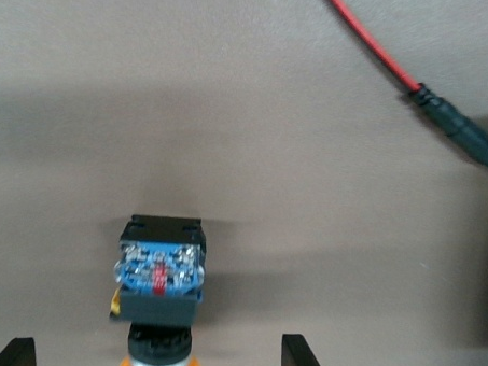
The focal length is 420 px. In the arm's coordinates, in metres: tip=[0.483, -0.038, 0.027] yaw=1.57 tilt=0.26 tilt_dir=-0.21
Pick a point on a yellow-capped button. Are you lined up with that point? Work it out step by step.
Yellow-capped button: pixel (158, 287)
Where the gripper would land: (164, 325)
Error right in the picture ≈ -0.001 m
Error up in the picture ≈ 0.018 m
Picture right, in the arm's axes = (cos(yaw), sin(yaw)) = (cos(1.57), sin(1.57)) = (0.001, 1.000)
Picture up, in the arm's axes = (-sin(yaw), cos(yaw)) = (-1.000, 0.001)
Move = error right × picture right + error up × picture up = -0.001 × (0.001, 1.000) + 0.018 × (-1.000, 0.001) = (-0.018, -0.001) m
Goal = tip + move = (0.483, -0.038) + (-0.018, -0.001) = (0.465, -0.039) m
Length of the move = √((-0.018)² + (-0.001)²) = 0.018 m
Lined up (within 0.02 m)? 0.018 < 0.02, so yes
